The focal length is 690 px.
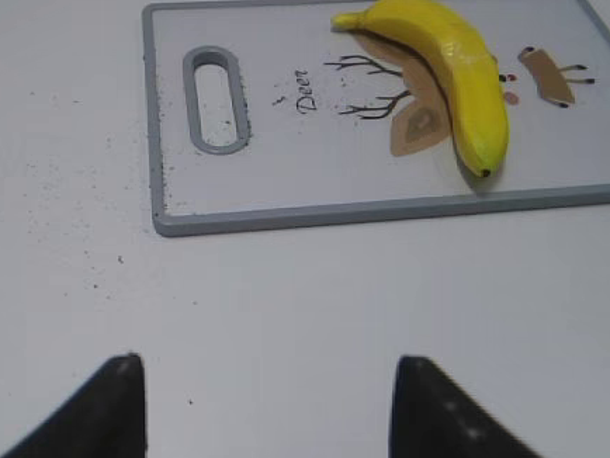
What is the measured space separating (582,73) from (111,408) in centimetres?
50.6

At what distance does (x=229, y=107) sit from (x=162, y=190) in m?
0.089

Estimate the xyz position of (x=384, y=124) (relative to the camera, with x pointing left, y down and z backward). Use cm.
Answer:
(-5.4, -7.2, -47.8)

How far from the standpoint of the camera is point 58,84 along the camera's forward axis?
489 mm

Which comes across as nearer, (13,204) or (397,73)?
(13,204)

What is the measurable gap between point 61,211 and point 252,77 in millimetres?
171

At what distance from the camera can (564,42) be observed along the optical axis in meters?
0.546

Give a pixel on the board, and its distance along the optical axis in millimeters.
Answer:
[280, 176], 443 millimeters

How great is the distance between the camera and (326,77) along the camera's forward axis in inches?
19.89

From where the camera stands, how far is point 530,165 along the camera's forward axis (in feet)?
1.517

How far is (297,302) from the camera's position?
15.36 inches

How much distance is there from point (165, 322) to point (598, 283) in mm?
248

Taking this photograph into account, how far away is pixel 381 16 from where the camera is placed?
0.520 meters

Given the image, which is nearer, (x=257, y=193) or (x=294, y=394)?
(x=294, y=394)

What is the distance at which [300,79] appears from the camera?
1.649 feet

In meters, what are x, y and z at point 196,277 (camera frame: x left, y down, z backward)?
(0.063, 0.028, -0.395)

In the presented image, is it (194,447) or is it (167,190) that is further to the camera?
(167,190)

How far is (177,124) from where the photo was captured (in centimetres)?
46.7
